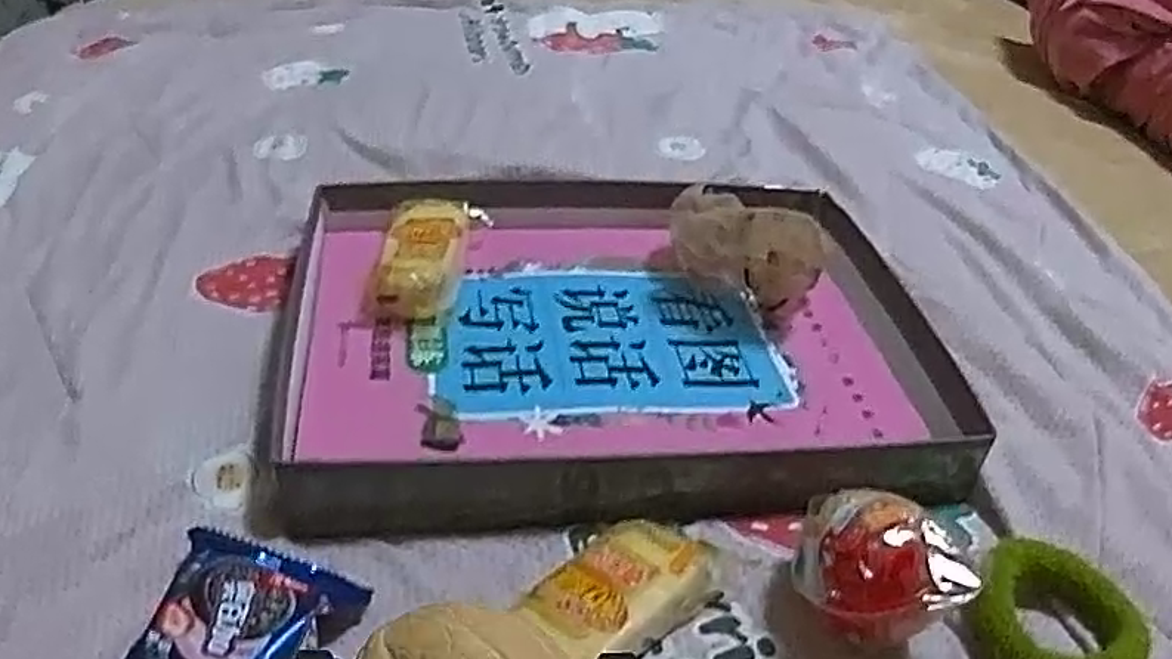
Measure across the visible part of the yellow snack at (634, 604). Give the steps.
True size ≈ 4.2 cm
Endpoints: (586, 543), (660, 638)
Apparent size = √((660 − 586)² + (638 − 543)²) = 120 px
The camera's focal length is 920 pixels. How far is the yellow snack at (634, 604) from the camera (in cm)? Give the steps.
Distance from the camera = focal length × true size / apparent size = 920 × 4.2 / 120 = 32.2 cm
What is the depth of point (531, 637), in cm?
11.1
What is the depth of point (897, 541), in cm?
27.0
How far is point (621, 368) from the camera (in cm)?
42.2
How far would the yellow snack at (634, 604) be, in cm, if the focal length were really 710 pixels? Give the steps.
Distance from the camera = focal length × true size / apparent size = 710 × 4.2 / 120 = 24.9 cm
